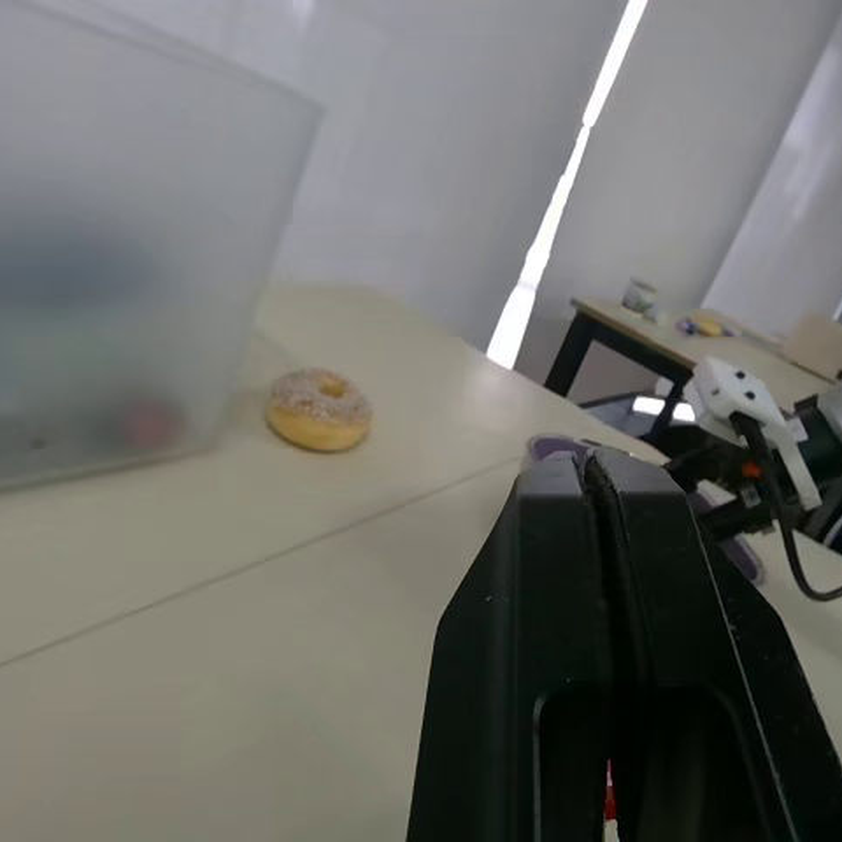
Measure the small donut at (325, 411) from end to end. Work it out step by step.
Actual size ≈ 7.4 cm
Edges: (271, 398), (371, 423)
Apparent size = √((371 − 271)² + (423 − 398)²) = 103 px
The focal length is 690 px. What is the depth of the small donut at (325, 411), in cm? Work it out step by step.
Distance = focal length × actual size / apparent size = 690 × 7.4 / 103 = 49.6 cm
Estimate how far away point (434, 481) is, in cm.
51.7
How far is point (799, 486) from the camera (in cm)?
38.9
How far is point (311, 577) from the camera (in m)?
0.373
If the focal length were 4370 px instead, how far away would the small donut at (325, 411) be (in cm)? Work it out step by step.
Distance = focal length × actual size / apparent size = 4370 × 7.4 / 103 = 314.0 cm
